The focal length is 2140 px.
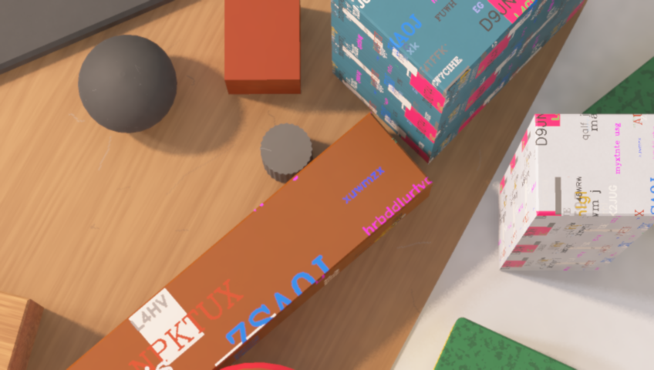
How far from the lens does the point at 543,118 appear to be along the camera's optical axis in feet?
2.492

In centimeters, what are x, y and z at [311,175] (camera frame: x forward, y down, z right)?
(90.2, -0.4, -0.7)

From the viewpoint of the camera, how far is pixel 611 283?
0.935 m

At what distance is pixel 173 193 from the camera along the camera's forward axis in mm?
941

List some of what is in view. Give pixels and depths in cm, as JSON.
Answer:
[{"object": "block", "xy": [262, 46], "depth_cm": 91.6}, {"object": "box", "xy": [576, 192], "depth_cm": 75.6}]

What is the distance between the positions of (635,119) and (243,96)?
0.239m

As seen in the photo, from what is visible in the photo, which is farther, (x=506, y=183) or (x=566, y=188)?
(x=506, y=183)

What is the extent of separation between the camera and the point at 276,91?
941 millimetres

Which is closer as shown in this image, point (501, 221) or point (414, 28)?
point (414, 28)

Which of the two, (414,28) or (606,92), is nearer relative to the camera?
(414,28)

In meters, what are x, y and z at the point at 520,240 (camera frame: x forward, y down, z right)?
(0.826, 0.021, 0.075)

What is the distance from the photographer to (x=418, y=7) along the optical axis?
782mm

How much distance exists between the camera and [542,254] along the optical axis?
87.5cm

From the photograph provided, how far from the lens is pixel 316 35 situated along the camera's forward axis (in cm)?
95.1

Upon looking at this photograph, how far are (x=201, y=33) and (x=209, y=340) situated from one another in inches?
5.71

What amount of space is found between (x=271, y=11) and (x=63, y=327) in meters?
0.165

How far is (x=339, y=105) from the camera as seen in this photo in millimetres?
946

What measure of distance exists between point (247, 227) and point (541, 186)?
181mm
